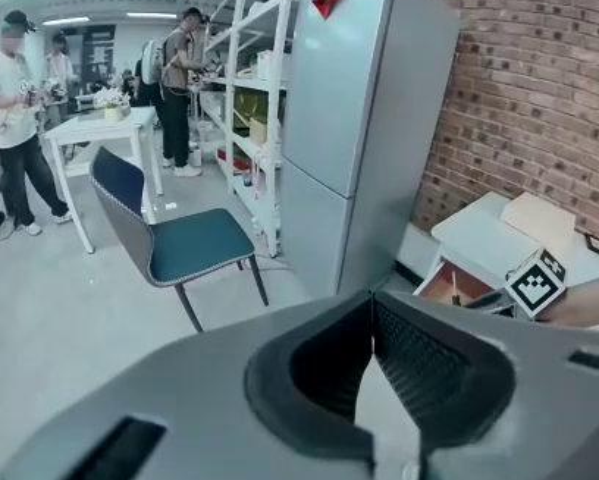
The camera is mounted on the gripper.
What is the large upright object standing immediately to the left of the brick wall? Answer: A refrigerator
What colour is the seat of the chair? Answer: The seat of the chair is dark teal blue.
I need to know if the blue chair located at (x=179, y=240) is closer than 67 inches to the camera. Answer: yes
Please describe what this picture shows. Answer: The picture shows a wide-angle view past a grey gripper into a room with a chair, a refrigerator, white shelving, a brick wall and several people standing in the background near a white table.
